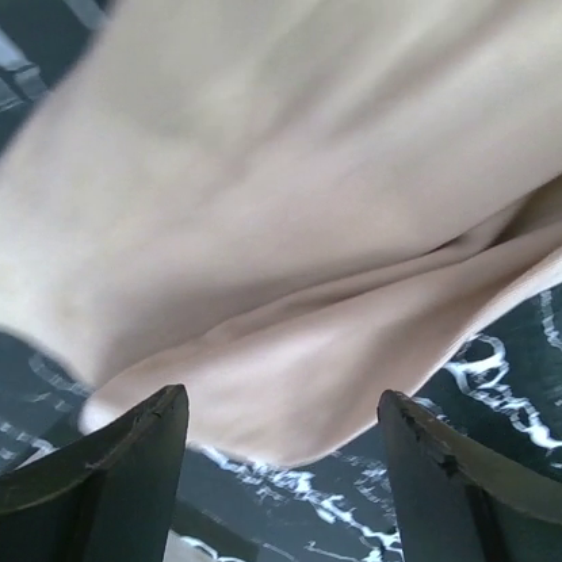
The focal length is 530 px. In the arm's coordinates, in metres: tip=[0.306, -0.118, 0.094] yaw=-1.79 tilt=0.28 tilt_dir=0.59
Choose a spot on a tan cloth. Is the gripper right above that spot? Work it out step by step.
Tan cloth: pixel (268, 203)
Where the gripper would land: (325, 262)
Gap right in the picture ≈ -0.023 m
Gap up in the picture ≈ 0.020 m
Picture right, in the arm's axes = (cos(yaw), sin(yaw)) = (cos(-1.79), sin(-1.79)) = (-0.217, -0.976)
Picture up, in the arm's axes = (-sin(yaw), cos(yaw)) = (0.976, -0.217)
Move = gap right × picture right + gap up × picture up = -0.023 × (-0.217, -0.976) + 0.020 × (0.976, -0.217) = (0.025, 0.018) m
New position = tip + move = (0.306, -0.118) + (0.025, 0.018) = (0.331, -0.100) m
Length of the move = √(0.025² + 0.018²) = 0.031 m
Lined up (within 0.02 m)? 0.031 ≥ 0.02, so no
